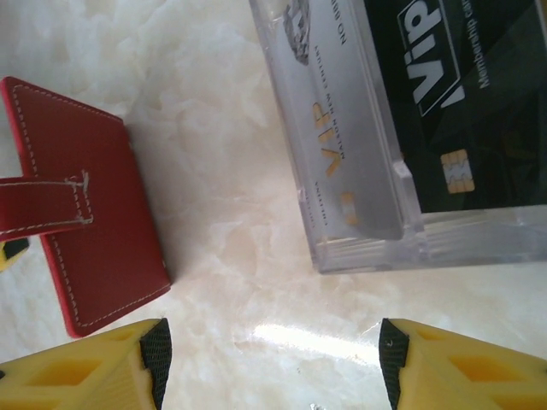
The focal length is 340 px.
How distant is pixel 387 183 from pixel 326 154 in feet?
0.11

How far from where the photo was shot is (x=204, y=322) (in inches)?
7.59

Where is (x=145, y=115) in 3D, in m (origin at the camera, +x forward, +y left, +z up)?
(0.196, 0.075, 0.054)

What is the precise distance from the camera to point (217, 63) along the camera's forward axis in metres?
0.17

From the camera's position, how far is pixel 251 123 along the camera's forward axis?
0.530ft

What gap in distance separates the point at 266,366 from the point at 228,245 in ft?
0.22

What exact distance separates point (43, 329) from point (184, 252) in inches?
7.51

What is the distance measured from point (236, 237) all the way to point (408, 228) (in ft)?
0.34

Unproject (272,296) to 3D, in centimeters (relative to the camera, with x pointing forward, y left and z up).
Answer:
(16.8, 0.1, -4.4)

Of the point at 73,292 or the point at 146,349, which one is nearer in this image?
the point at 146,349

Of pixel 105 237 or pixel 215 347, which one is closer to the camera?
pixel 105 237

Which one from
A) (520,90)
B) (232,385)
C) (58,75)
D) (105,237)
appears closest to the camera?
(520,90)

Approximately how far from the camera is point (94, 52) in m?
0.21

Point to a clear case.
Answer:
(402, 239)

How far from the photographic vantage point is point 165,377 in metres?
0.09

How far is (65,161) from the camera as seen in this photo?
14.4cm

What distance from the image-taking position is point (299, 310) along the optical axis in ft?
0.53

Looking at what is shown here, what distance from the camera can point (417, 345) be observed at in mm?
73
